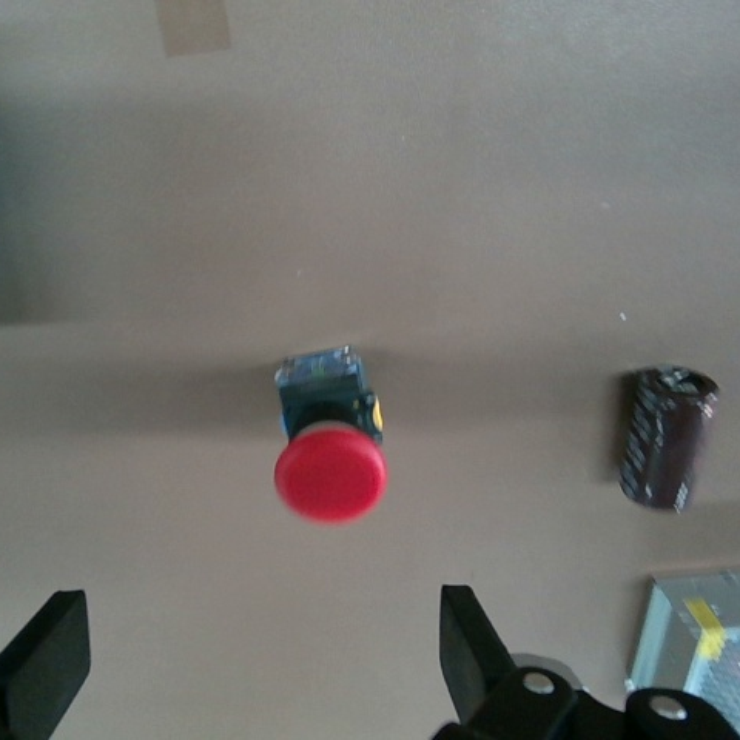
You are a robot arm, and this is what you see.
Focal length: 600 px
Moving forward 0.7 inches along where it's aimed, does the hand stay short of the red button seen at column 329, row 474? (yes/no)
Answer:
Yes.
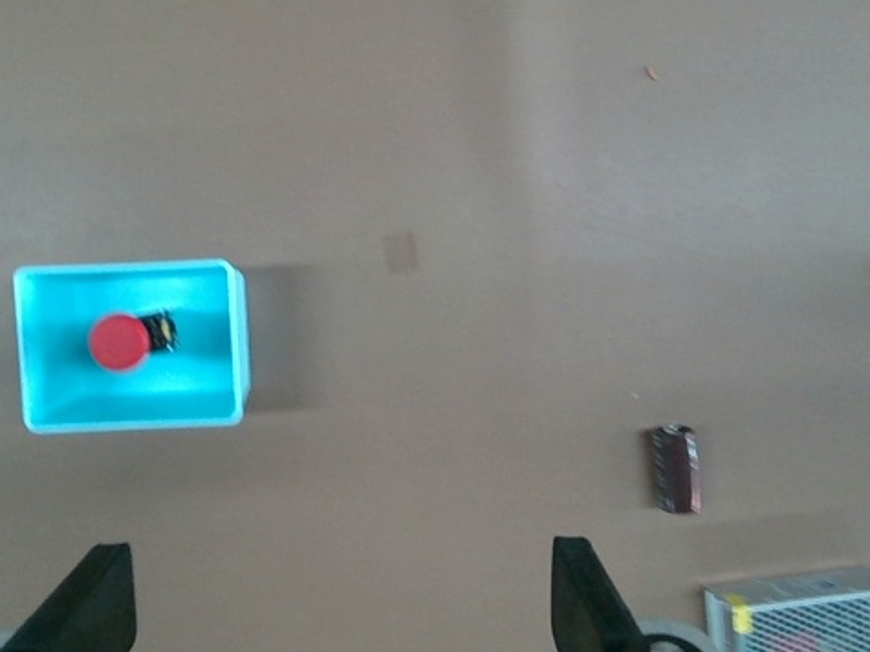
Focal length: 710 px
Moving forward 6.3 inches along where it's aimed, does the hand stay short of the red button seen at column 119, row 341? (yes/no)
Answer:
Yes.
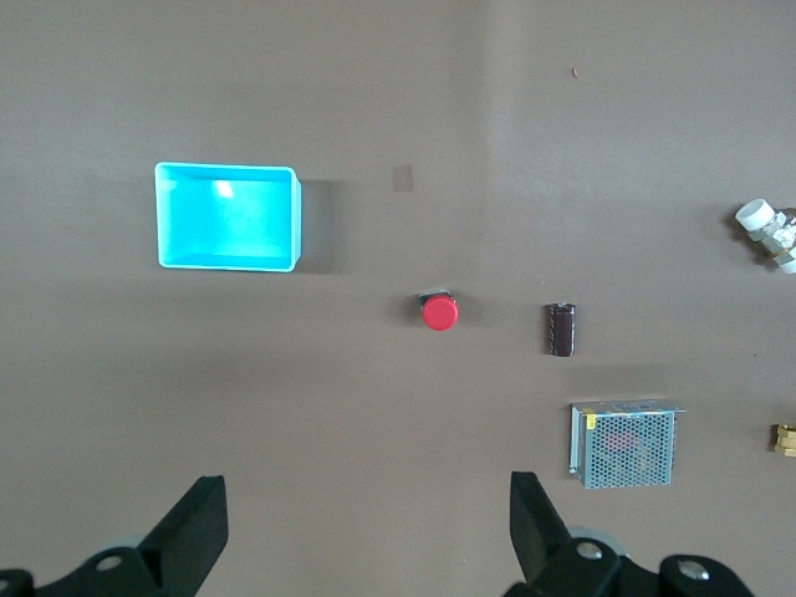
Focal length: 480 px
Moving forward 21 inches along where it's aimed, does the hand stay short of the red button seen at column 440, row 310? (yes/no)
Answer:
No.
